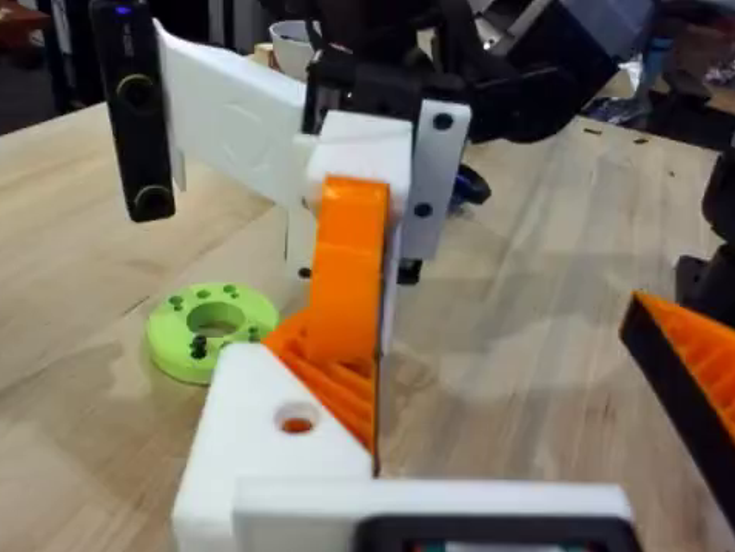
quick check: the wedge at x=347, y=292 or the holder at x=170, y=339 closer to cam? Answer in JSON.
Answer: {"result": "wedge"}
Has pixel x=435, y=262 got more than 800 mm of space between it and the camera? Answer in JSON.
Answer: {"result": false}
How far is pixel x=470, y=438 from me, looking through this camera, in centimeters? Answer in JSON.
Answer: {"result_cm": 35.7}
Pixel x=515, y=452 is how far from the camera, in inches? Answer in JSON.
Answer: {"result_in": 13.9}
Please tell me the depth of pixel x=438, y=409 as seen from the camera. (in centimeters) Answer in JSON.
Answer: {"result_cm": 37.4}
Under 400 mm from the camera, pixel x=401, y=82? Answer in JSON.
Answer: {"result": true}
